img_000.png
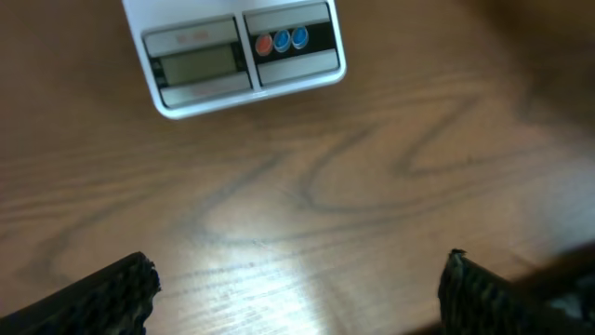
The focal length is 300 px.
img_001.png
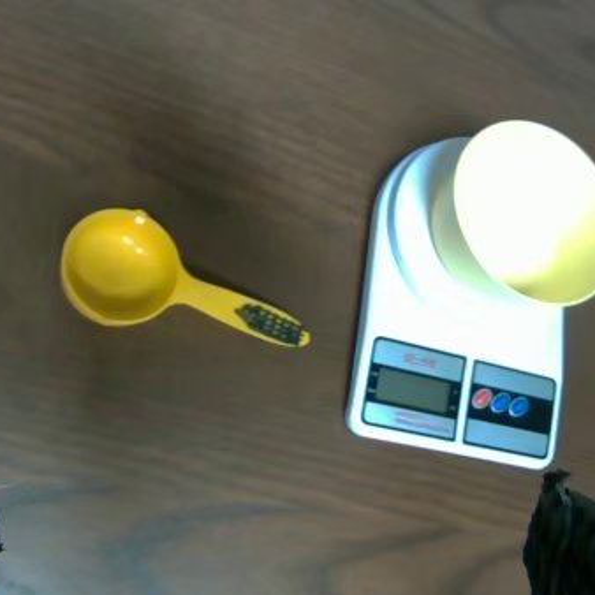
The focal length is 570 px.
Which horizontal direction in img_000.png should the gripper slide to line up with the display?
left

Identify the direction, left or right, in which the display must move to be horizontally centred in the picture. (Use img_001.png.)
left

